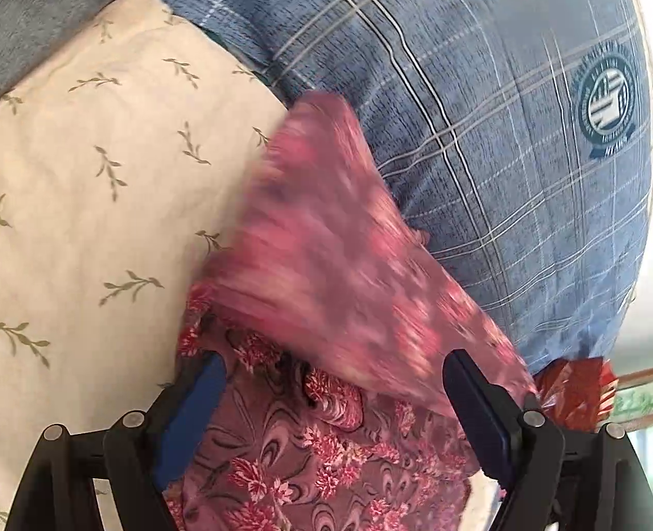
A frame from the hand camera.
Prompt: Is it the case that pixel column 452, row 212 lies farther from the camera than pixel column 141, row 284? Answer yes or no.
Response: yes

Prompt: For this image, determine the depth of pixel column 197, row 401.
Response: Looks like 85 millimeters.

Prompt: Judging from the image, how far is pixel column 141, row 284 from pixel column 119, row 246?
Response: Around 17 millimeters.

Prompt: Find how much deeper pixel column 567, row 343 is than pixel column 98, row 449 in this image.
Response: Estimated 531 millimeters.

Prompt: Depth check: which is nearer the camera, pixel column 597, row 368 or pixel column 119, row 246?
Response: Pixel column 119, row 246.

